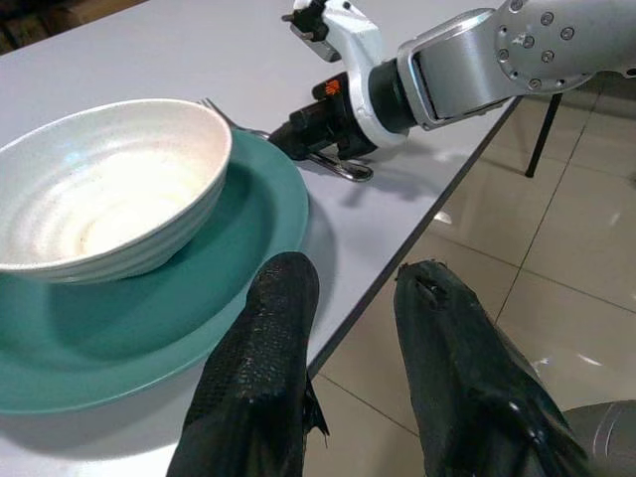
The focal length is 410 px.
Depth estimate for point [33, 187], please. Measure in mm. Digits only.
247

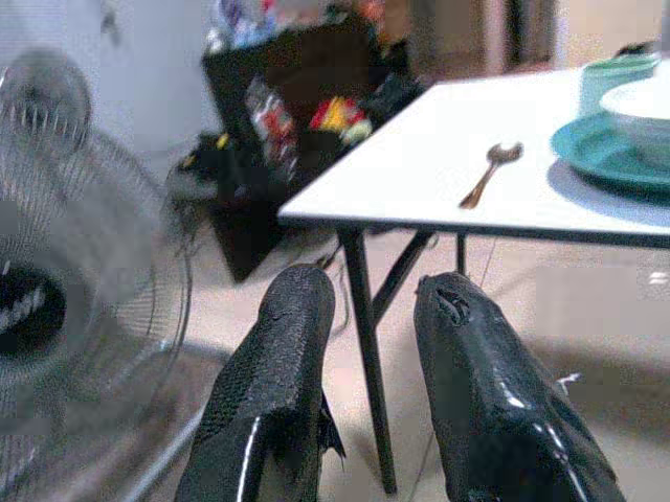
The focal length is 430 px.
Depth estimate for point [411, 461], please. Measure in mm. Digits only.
852

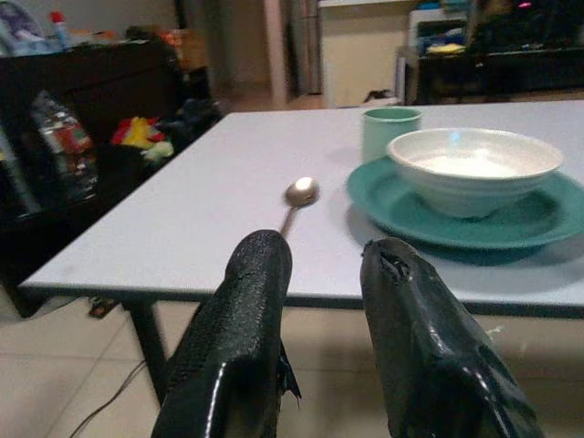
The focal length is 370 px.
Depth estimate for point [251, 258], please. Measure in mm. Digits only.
81

